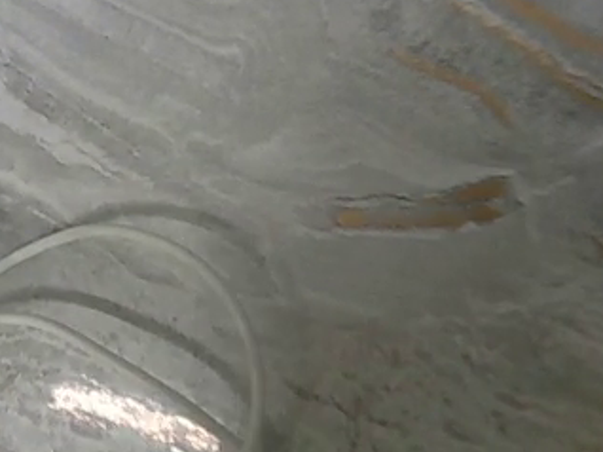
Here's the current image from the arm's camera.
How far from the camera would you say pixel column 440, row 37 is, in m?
0.095 m

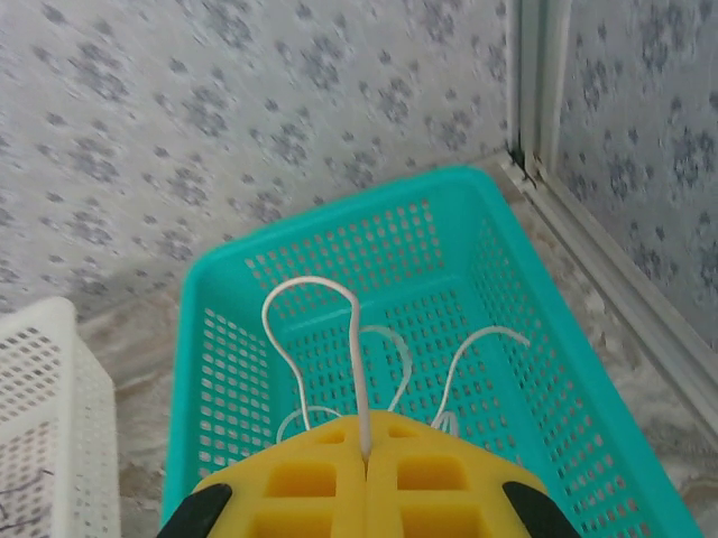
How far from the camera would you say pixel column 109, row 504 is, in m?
0.343 m

